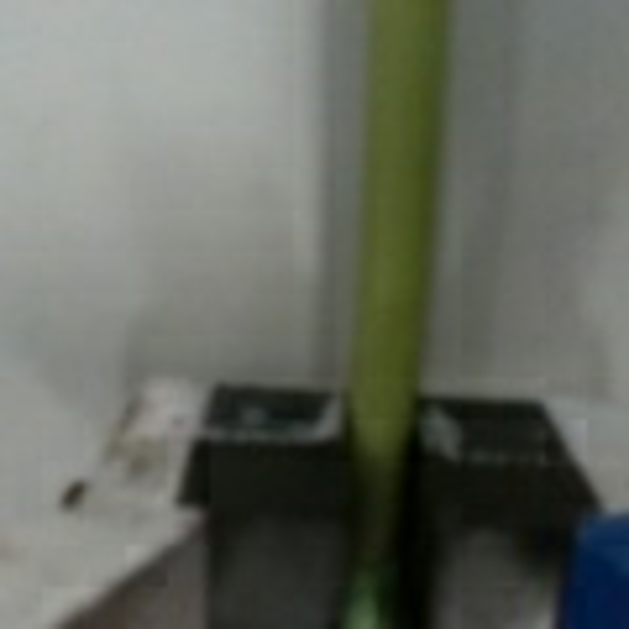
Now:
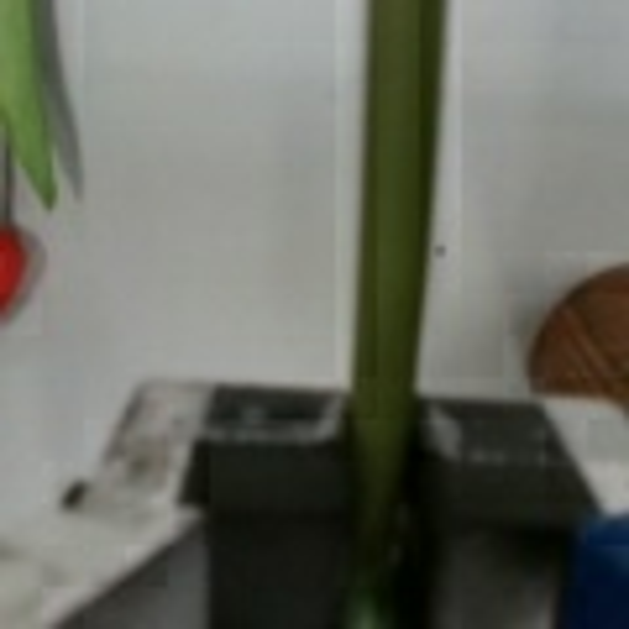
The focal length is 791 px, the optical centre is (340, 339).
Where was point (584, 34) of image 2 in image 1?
out of view
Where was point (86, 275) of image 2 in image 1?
out of view
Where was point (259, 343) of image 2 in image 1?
out of view
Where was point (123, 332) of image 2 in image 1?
out of view
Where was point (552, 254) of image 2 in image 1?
out of view
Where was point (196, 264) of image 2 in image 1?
out of view
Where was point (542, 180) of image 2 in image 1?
out of view
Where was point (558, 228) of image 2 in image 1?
out of view
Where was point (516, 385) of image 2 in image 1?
out of view
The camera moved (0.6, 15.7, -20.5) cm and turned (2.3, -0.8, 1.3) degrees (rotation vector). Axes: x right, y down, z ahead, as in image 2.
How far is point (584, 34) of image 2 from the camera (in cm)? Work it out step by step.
In image 1: out of view, so can't triangulate
Depth by eye ≈ 28.4 cm
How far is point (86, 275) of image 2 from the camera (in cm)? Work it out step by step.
In image 1: out of view, so can't triangulate
Depth by eye ≈ 31.4 cm
